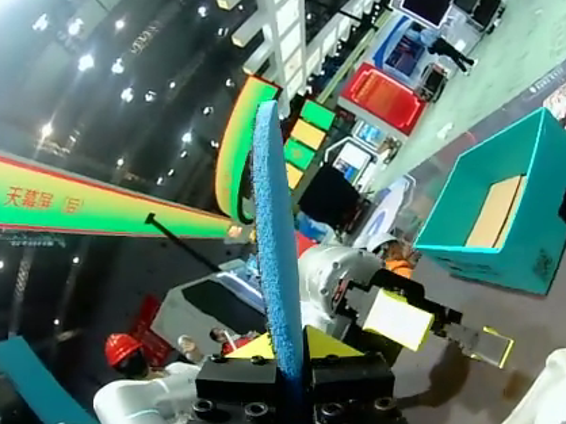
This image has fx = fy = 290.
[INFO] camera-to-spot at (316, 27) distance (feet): 25.8
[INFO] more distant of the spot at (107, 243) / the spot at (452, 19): spot at (107, 243)
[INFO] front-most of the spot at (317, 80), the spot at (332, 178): spot at (332, 178)
